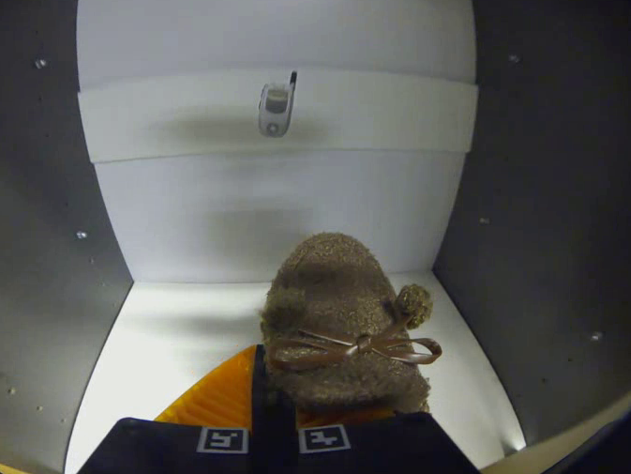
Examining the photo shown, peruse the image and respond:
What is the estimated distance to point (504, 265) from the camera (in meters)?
0.210

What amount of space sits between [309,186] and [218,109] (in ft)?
0.339

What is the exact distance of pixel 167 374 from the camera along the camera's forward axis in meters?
0.200

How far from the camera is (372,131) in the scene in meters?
0.230

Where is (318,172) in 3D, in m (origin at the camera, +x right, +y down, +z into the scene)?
(0.003, -0.061, 0.247)

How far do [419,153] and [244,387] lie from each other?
23.8cm

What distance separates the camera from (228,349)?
0.761 feet

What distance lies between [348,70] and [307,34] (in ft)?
0.144

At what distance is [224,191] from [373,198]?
0.131m

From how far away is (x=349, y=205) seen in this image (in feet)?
0.891

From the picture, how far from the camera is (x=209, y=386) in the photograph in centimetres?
9.8

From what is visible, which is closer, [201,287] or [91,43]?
[91,43]

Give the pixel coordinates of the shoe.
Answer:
[345, 327]

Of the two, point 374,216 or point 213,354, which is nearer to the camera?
point 213,354

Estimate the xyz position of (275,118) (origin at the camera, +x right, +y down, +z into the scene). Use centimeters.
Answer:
(-2.8, -10.1, 21.3)

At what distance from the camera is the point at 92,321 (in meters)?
0.196

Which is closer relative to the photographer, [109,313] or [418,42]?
[418,42]

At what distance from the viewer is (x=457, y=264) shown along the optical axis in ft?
0.939
